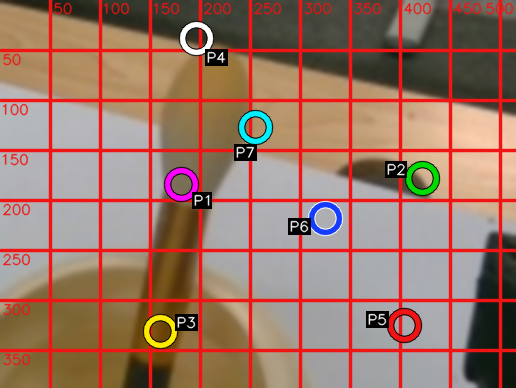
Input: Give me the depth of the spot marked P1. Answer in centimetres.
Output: 15.1cm
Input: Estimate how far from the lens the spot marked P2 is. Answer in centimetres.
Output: 37.4cm
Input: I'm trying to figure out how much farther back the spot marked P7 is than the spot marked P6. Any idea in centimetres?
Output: 7.0cm
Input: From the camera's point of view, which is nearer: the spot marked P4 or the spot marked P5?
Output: the spot marked P5
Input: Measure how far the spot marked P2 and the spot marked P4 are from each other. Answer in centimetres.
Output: 116.3cm
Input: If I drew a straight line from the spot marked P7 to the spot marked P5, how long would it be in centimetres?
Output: 15.6cm
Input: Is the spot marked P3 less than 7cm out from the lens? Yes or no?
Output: no
